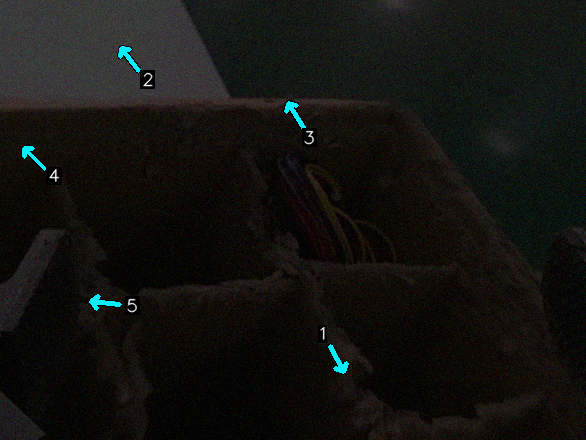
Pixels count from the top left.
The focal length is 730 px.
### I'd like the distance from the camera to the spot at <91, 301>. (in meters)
around 0.282 meters

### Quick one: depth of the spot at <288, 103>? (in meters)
around 0.373 meters

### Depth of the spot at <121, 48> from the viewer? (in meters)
around 0.788 meters

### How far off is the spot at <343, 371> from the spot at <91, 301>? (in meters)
around 0.105 meters

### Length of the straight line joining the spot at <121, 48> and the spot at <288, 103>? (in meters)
around 0.472 meters

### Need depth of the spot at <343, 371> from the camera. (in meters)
around 0.302 meters

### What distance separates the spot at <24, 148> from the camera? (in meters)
around 0.310 meters

